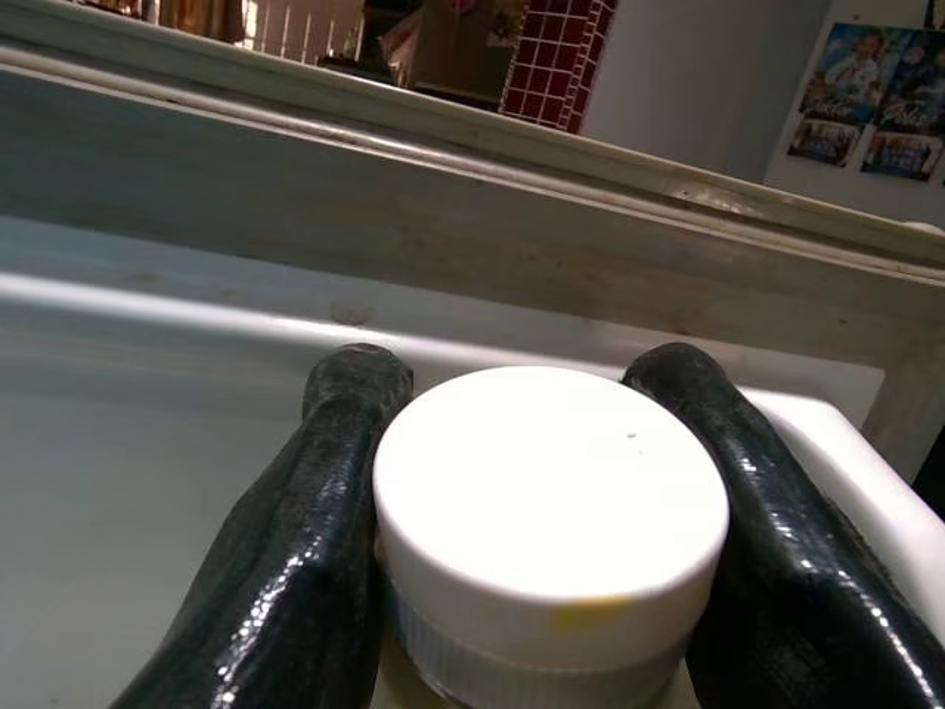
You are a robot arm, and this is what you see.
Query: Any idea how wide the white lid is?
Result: 3.5 centimetres
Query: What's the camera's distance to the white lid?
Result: 6.1 centimetres
